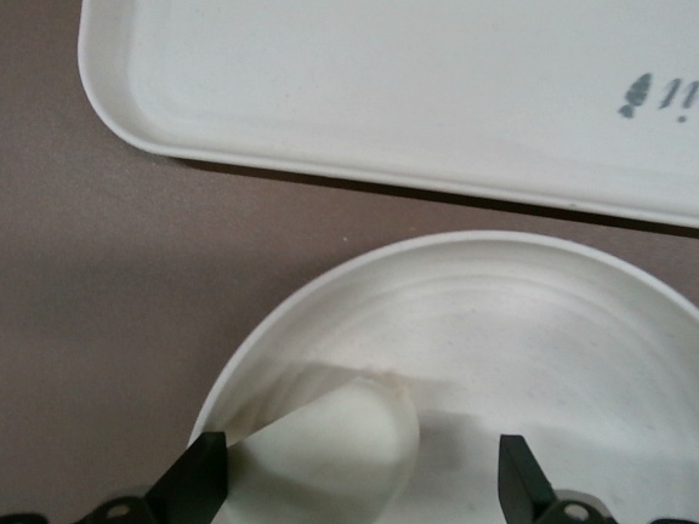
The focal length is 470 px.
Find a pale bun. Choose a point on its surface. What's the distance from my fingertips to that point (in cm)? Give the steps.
Where the fingertips would meet: pixel (362, 463), depth: about 16.4 cm
Pale bun: pixel (329, 476), depth: about 14.1 cm
Forward = object depth - fingertip depth = 14.1 - 16.4 = -2.3 cm
Right of the fingertips: about -0.9 cm
Down from the fingertips: about -0.5 cm
Straight-line distance = sqrt(forward^2 + right^2 + down^2) = sqrt((-2.3)^2 + (-0.9)^2 + (-0.5)^2) = 2.5 cm
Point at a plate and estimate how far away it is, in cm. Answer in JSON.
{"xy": [583, 354], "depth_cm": 16.6}
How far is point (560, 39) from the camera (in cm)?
16.3
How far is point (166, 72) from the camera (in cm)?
16.7
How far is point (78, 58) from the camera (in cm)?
17.1
